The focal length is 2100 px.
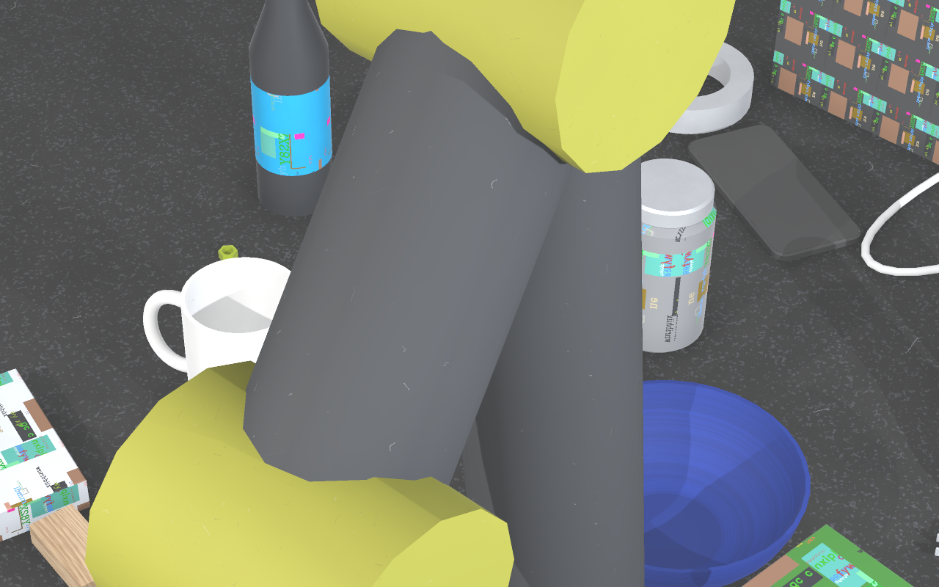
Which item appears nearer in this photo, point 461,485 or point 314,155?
point 461,485

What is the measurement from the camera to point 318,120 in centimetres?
159.7

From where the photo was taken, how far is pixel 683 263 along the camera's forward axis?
146.9 cm

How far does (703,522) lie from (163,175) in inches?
21.76

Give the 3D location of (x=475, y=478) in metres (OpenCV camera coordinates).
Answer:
(0.003, 0.085, 0.959)

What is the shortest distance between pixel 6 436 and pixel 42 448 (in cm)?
2.8

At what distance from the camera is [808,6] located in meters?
1.721

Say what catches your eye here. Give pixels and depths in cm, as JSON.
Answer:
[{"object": "jar", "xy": [675, 252], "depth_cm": 146.0}, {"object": "phone", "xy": [774, 193], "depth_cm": 166.3}]

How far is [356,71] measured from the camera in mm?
1800

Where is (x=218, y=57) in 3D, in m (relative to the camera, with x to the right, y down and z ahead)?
(-0.217, -0.204, 1.813)

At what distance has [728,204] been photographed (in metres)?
1.665

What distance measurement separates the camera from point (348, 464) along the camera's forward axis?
74.8cm

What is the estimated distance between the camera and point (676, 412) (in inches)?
56.08

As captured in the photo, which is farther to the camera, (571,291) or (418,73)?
(571,291)

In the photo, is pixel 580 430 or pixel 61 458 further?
pixel 61 458

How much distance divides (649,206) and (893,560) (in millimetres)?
290

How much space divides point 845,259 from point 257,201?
1.516 ft

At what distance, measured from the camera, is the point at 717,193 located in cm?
167.6
